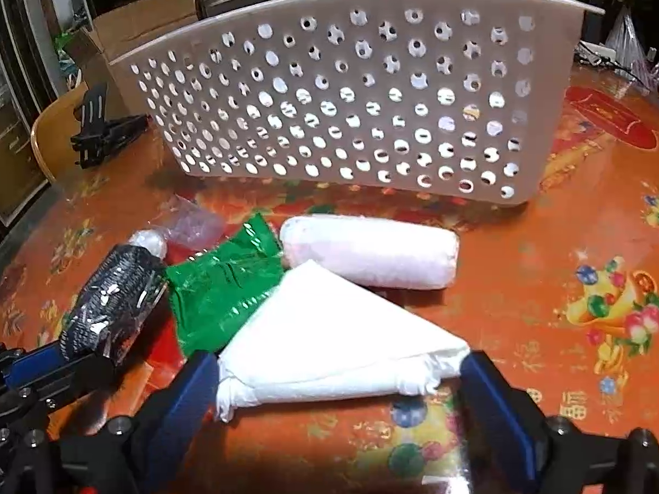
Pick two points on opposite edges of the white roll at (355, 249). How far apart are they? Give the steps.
Physical span ≈ 7.9 cm
Edges: (279, 239), (457, 264)
Span in pixels = √((457 - 279)² + (264 - 239)²) = 180 px
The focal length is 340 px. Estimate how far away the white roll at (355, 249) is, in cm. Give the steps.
Distance from the camera = focal length · physical span / span in pixels = 340 · 7.9 / 180 = 14.9 cm
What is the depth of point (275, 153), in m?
0.201
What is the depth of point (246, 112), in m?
0.174
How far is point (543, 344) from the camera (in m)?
0.125
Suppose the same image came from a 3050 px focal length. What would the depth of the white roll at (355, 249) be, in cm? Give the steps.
Distance from the camera = focal length · physical span / span in pixels = 3050 · 7.9 / 180 = 133.9 cm
